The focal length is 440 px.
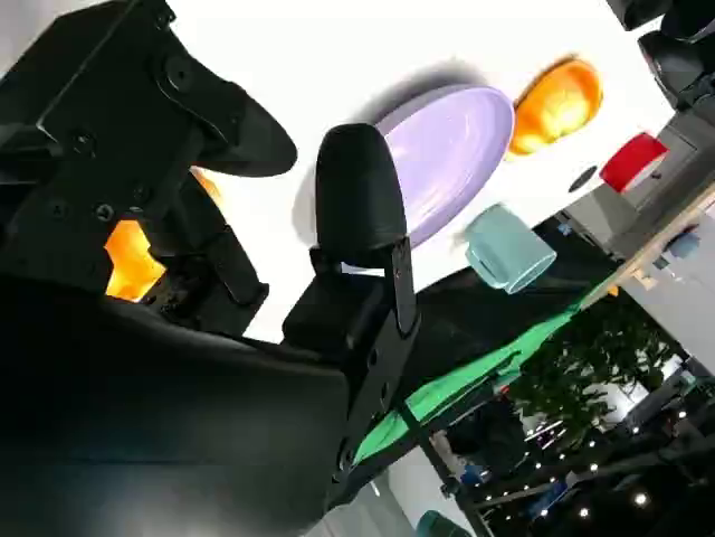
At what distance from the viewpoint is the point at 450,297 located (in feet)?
3.510

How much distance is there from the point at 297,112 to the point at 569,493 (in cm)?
508.2

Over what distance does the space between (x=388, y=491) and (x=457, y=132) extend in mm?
1540

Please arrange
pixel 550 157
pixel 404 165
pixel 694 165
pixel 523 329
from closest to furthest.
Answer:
pixel 404 165 → pixel 550 157 → pixel 523 329 → pixel 694 165

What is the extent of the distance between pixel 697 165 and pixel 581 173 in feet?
5.190

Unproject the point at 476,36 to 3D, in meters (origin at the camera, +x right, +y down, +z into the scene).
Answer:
(0.079, -0.157, 0.290)

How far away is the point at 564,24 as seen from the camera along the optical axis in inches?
13.30

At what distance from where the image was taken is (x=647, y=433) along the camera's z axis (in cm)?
440.0

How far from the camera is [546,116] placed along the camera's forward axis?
37.7 centimetres

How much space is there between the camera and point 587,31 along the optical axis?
0.366 meters

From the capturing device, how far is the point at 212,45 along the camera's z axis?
192 mm

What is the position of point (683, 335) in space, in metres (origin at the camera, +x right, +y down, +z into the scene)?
(1.831, 0.354, 2.440)

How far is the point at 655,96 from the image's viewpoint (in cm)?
59.2

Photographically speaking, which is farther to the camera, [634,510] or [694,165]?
[634,510]

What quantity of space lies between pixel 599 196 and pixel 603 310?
188.4 cm

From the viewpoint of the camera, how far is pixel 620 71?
18.21 inches

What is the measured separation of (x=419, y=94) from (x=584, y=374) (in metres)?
4.146

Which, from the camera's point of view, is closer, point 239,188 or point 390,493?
point 239,188

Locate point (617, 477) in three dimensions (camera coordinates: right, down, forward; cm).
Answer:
(256.2, 202.9, 428.3)

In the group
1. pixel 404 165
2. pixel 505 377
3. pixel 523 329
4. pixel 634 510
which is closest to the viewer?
pixel 404 165

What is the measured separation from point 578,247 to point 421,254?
0.799 m

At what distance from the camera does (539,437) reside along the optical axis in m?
4.096
